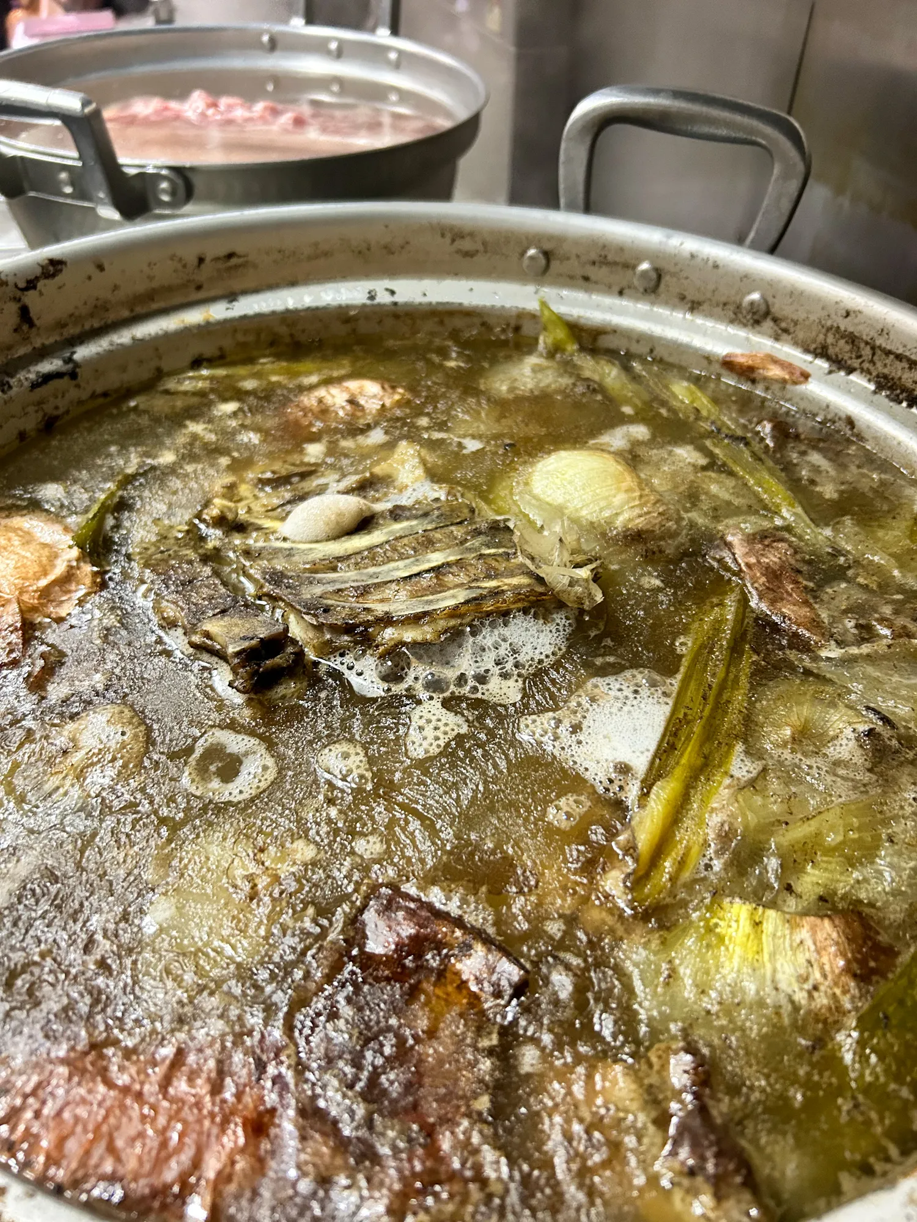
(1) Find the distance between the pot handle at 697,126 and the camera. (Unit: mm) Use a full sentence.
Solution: Along the camera's viewing axis, the pot handle at 697,126 is 653 mm out.
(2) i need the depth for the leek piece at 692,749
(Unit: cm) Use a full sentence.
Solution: From where the picture was taken, the leek piece at 692,749 is about 46.7 cm away.
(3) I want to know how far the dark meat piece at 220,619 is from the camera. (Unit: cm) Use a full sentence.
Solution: The z-distance from the camera to the dark meat piece at 220,619 is 50.2 cm.
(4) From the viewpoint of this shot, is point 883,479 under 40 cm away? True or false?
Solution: False
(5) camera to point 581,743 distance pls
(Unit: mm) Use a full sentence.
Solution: From the viewpoint of this photo, point 581,743 is 473 mm away.
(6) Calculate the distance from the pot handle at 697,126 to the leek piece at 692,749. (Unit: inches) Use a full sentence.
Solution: The straight-line distance between the pot handle at 697,126 and the leek piece at 692,749 is 15.6 in.
